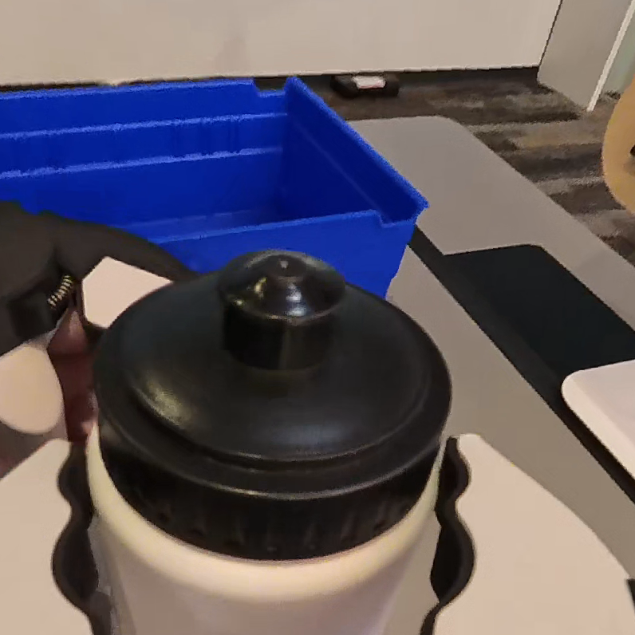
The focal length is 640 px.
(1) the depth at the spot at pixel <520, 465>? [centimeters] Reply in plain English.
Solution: The estimated depth of the spot at pixel <520, 465> from the camera is 38.7cm.
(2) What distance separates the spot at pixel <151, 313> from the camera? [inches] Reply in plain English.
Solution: Seen from the camera, the spot at pixel <151, 313> lies at a depth of 4.6in.
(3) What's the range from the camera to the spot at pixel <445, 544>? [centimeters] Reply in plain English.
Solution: The camera is separated from the spot at pixel <445, 544> by 9.8cm.
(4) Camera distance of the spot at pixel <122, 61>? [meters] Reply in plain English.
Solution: From the lens, the spot at pixel <122, 61> is about 2.814m away.
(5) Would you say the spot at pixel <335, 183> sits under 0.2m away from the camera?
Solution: no
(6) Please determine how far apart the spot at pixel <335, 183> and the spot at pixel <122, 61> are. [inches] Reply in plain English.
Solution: Going straight from the spot at pixel <335, 183> to the spot at pixel <122, 61> covers 102.0in.
